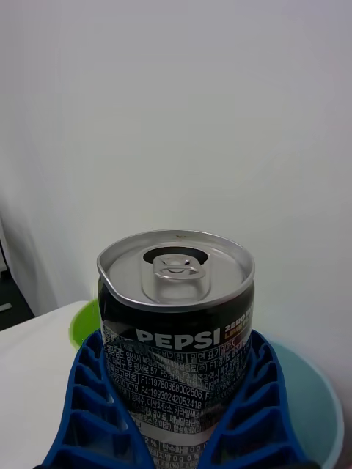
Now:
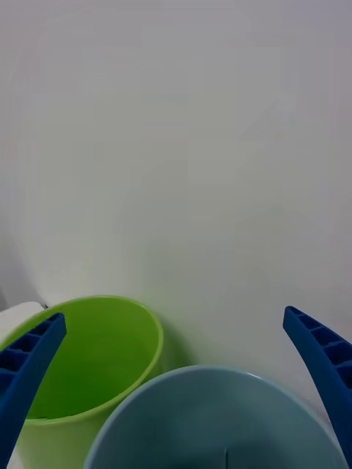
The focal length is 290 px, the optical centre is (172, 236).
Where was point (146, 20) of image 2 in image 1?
[189, 82]
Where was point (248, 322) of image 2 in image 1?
[264, 299]
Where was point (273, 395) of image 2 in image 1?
[282, 352]
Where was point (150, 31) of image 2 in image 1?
[192, 89]
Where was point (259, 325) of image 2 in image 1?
[272, 300]
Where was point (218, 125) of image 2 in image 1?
[239, 152]
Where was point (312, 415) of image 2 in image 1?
[309, 364]
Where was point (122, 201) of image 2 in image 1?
[169, 209]
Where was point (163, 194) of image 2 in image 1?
[201, 203]
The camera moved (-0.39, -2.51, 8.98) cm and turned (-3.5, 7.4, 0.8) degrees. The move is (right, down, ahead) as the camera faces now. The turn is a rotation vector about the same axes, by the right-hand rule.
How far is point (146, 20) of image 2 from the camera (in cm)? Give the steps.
Same point in image 1: (189, 82)
Lens distortion: too large to triangulate
Depth by eye ≈ 22.6 cm
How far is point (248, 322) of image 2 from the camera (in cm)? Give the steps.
Same point in image 1: (264, 299)
Lens distortion: small
Corrected for the turn = (264, 299) rotated by (3.5, -7.4, -0.8) degrees = (224, 278)
Parallax in y = 278 - 322 = -44 px
Pixels from centre = 278 - 236 = 42 px
Depth = (focal length × move down - pixels from centre × move ahead) / parallax = (290 × (-2.51) - 42 × 8.98) / (-44) = (-727.9 - 377.16) / (-44) = -1105.06 / (-44) = 25.1 cm
